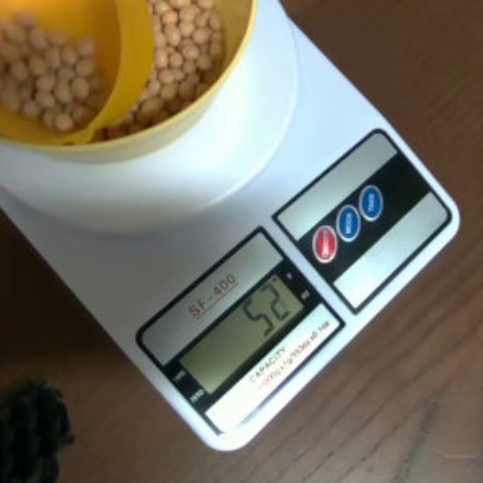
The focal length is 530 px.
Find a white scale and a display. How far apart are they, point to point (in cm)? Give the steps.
White scale: at (285, 216), depth ≈ 22.6 cm
Display: at (271, 306), depth ≈ 21.7 cm
Gap across the image ≈ 3.8 cm
Depth gap = 22.6 - 21.7 = 0.9 cm
Total distance = √(gap across the image² + depth gap²) = √(3.8² + 0.9²) = 3.9 cm
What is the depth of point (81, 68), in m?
0.19
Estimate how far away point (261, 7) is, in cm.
23.0
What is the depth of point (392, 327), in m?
0.24
